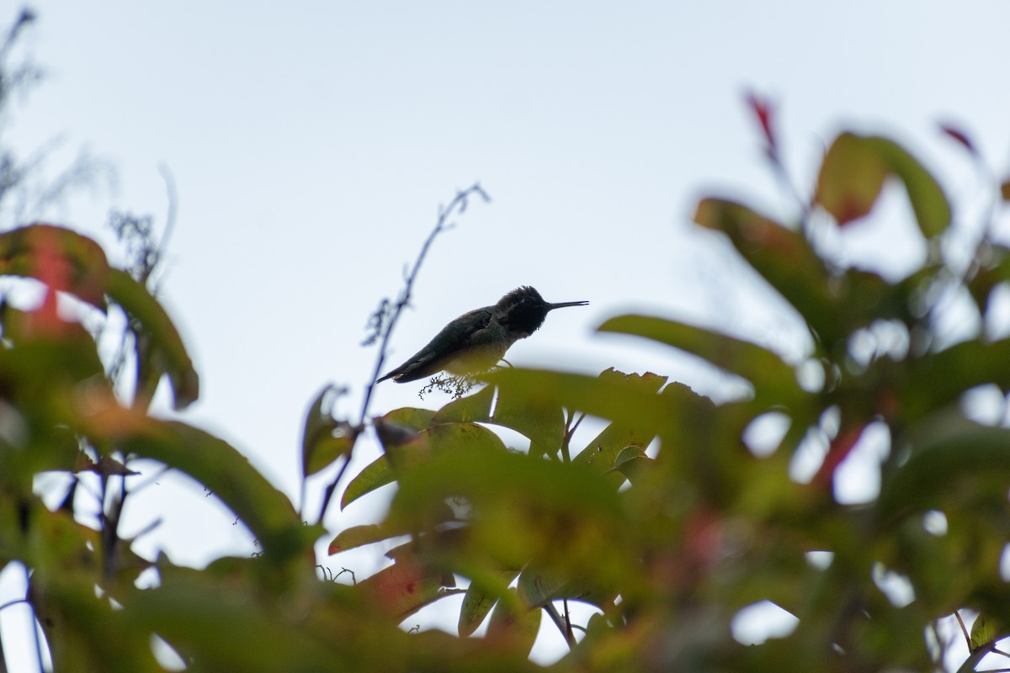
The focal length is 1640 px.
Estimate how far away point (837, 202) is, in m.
0.266
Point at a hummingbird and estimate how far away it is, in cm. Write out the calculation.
Position in the image: (479, 336)
Edge pixels: (378, 380), (587, 302)
Apparent span = √((587 - 378)² + (380 - 302)²) = 223 px
Physical span ≈ 9.7 cm
Depth = focal length · physical span / apparent span = 1640 · 9.7 / 223 = 71.3 cm
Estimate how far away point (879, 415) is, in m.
0.263
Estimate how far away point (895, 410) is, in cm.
26.3
